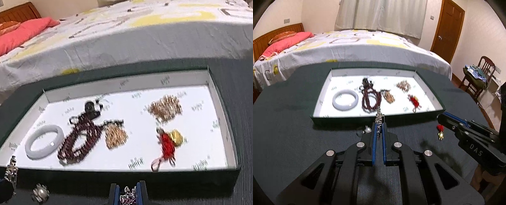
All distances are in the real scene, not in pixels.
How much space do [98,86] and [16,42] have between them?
3.992 ft

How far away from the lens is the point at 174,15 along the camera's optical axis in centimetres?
60.3

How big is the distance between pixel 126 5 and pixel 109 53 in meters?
1.07

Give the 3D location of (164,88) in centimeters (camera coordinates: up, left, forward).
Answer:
(2.5, -6.5, 34.7)

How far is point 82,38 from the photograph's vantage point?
2.005ft

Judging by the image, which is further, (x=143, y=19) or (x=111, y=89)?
(x=143, y=19)

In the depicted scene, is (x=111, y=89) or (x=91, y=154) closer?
(x=91, y=154)

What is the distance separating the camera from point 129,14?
89.4cm

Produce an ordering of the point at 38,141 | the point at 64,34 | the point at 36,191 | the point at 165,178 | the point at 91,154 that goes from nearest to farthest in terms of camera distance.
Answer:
1. the point at 165,178
2. the point at 36,191
3. the point at 91,154
4. the point at 38,141
5. the point at 64,34

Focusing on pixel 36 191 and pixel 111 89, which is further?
pixel 111 89

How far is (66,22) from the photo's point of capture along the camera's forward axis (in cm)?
156.4

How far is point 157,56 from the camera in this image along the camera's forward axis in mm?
528

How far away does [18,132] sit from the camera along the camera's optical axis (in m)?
0.32

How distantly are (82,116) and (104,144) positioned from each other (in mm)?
73

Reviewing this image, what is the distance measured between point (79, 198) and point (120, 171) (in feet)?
0.22

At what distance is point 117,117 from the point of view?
30.9 cm

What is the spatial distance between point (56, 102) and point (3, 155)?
0.17m

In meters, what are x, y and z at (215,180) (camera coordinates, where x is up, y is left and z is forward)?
(-0.067, -0.080, 0.158)

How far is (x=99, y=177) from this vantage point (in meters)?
0.18

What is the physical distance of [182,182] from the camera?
0.17 meters

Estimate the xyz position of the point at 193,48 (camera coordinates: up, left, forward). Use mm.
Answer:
(144, -170, 490)

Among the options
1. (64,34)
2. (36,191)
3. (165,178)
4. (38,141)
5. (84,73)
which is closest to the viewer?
(165,178)

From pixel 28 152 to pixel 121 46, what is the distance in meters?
0.39
